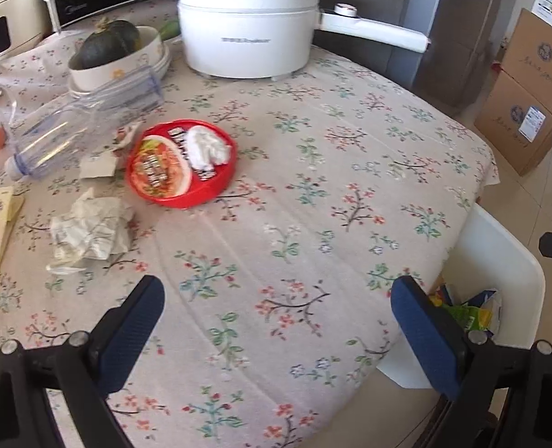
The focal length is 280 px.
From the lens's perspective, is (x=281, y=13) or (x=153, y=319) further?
(x=281, y=13)

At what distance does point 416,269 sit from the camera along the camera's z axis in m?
0.23

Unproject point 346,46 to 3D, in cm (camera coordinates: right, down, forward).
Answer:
(17.8, -44.3, 58.7)

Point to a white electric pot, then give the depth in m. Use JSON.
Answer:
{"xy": [248, 33], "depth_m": 0.306}

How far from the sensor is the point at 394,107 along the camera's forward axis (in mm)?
376

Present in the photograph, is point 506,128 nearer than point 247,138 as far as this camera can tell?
No

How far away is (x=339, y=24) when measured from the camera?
0.36 metres

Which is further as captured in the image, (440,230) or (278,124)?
(278,124)

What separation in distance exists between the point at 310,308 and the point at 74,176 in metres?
0.29

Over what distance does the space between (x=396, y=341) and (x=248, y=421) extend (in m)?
0.13

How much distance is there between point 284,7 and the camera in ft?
0.94

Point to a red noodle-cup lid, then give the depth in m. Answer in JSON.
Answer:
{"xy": [181, 163], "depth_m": 0.267}

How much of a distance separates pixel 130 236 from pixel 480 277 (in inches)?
20.34

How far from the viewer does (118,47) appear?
11.15 inches

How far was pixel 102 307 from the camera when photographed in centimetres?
19.1

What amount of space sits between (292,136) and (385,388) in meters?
0.47

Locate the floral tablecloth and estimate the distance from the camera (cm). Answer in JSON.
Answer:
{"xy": [334, 169], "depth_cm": 29.0}

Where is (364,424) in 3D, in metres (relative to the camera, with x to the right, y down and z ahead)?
(0.157, 0.369, 0.395)

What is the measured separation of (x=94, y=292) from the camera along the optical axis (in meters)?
0.20

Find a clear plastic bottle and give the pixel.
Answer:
(74,128)

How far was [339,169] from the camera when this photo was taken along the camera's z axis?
11.47 inches

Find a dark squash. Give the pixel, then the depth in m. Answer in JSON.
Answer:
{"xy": [115, 51], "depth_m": 0.283}
